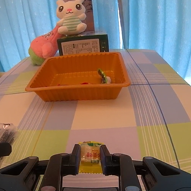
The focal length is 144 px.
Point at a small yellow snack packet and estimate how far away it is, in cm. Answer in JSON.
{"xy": [91, 156], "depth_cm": 12.3}
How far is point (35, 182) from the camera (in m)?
0.08
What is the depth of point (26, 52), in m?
1.03
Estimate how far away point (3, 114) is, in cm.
38.4
